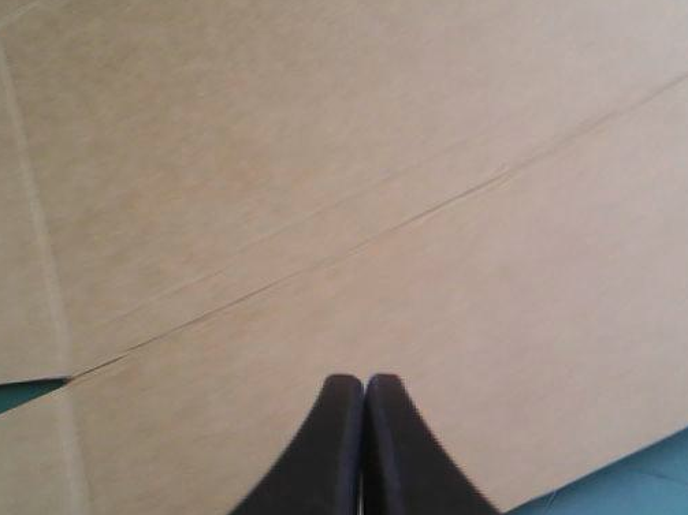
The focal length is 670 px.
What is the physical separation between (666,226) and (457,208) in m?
0.088

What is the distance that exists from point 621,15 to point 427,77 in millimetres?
112

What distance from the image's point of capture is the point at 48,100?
0.313 meters

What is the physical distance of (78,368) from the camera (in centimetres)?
25.3

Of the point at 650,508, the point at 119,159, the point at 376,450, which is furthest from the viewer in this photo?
the point at 119,159

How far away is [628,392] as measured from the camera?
0.824 ft

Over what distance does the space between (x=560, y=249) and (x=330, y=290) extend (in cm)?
9.7

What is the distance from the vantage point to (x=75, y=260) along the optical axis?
0.898 ft

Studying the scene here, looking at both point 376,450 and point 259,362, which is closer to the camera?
point 376,450

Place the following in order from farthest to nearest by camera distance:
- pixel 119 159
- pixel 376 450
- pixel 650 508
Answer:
pixel 119 159, pixel 650 508, pixel 376 450

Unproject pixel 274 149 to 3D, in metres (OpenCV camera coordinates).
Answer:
(-0.031, -0.048, 0.302)

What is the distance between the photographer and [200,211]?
286 mm

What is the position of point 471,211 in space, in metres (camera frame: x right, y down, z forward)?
(0.054, -0.020, 0.288)

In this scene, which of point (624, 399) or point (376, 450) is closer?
point (376, 450)

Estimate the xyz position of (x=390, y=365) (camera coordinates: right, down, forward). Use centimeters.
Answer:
(1.8, 4.1, 25.5)

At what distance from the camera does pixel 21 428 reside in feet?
0.794

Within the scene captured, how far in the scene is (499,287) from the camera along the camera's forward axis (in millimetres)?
271

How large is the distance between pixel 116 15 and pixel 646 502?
31.7cm

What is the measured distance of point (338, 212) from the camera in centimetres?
28.7

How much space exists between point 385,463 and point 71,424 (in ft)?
0.613

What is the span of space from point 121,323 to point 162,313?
1.5cm

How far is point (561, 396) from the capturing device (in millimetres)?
250

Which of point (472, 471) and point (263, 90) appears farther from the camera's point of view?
point (263, 90)
